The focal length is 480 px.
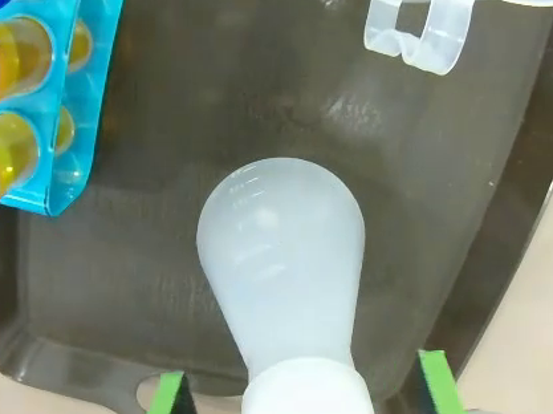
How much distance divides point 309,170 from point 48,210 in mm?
120

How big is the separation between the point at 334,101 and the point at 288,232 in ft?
0.257

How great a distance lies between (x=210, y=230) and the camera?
218 millimetres

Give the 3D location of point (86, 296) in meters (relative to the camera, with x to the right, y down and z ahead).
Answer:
(-0.110, 0.051, 0.262)

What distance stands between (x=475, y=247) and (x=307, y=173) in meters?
0.112

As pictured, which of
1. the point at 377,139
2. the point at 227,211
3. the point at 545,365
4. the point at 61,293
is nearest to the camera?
the point at 227,211

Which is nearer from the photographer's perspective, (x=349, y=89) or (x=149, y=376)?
(x=349, y=89)

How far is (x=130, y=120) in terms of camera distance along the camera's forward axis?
226 millimetres

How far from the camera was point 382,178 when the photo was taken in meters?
0.245

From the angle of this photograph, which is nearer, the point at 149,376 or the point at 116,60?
the point at 116,60

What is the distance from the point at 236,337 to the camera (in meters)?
0.163

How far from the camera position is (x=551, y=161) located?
0.727ft

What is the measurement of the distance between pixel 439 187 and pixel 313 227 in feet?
0.307

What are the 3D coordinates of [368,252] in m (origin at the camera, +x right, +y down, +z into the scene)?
(0.050, 0.025, 0.260)

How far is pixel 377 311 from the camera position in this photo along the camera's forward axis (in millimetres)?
275

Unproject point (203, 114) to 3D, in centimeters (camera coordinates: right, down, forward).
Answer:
(-3.5, -4.5, 22.8)

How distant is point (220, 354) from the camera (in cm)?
28.1

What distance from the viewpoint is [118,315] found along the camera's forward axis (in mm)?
267

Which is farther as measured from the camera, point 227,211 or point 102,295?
point 102,295

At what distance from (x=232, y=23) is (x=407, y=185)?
0.394ft

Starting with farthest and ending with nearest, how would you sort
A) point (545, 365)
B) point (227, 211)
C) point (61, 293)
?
point (545, 365) → point (61, 293) → point (227, 211)

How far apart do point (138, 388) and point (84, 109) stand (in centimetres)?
17.5

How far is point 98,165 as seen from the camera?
0.234 metres
